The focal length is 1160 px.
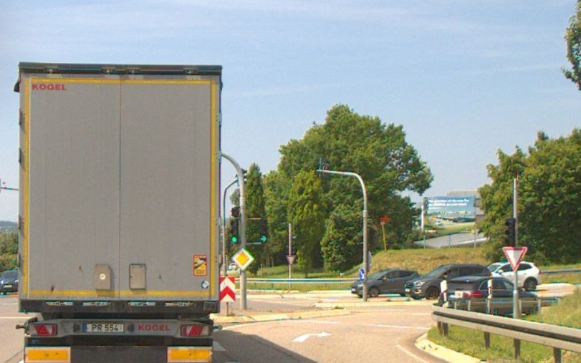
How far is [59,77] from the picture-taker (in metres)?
14.0

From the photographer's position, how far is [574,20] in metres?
19.5

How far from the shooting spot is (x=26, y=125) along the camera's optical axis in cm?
1395

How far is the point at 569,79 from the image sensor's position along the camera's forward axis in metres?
20.4

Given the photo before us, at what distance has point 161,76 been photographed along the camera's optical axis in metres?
14.2

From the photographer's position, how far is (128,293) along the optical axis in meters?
14.0

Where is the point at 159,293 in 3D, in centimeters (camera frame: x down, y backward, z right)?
(131, -1403, -159)

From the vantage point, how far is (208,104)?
14333 millimetres

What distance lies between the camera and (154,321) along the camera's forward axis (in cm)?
1749

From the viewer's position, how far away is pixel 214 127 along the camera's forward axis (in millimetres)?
13916

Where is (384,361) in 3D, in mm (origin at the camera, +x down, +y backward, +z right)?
(3034, -20548, 1645)

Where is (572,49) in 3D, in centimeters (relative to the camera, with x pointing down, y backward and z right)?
(-203, -1976, 456)
